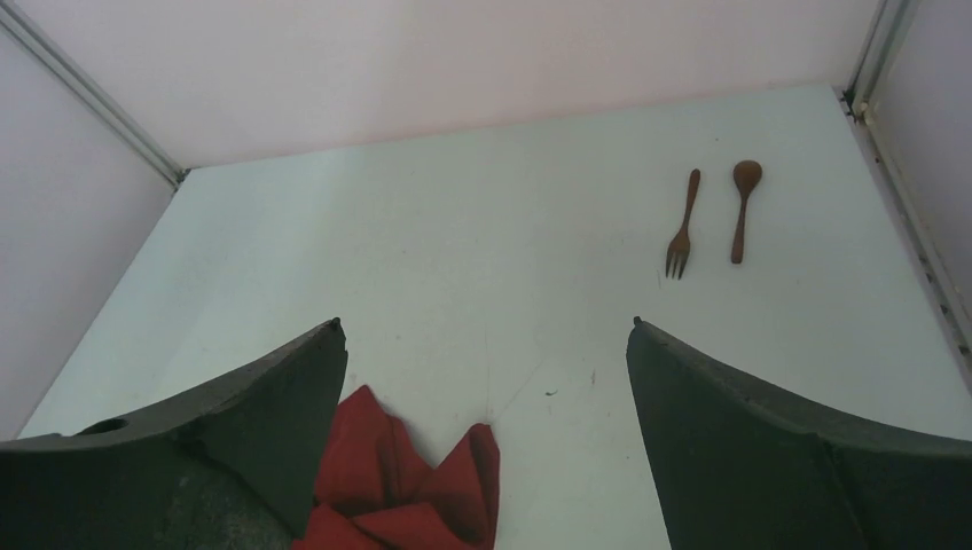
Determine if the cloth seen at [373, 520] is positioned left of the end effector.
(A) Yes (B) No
A
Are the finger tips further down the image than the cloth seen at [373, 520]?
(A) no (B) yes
A
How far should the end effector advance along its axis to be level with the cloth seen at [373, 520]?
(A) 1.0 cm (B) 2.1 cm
B
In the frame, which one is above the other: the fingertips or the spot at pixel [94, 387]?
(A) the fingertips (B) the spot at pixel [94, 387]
A
